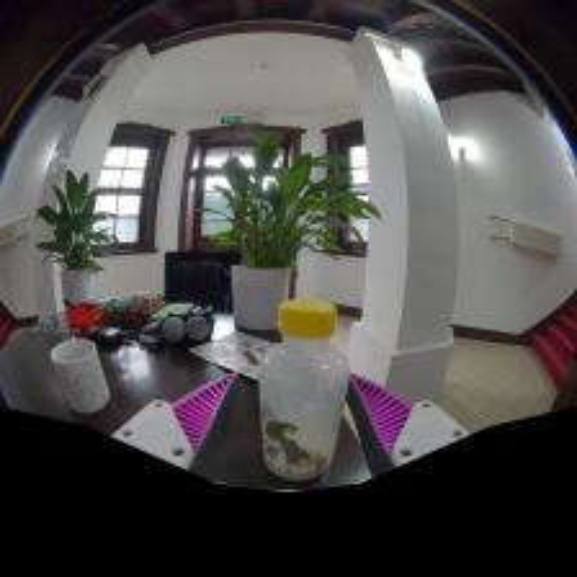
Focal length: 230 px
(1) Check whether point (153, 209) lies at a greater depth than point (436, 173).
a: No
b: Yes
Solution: b
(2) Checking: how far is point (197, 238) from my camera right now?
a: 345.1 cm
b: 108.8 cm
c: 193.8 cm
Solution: a
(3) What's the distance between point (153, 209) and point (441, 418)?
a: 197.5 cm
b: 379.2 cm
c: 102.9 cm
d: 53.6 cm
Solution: b
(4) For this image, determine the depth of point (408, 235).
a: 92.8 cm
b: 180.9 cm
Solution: a
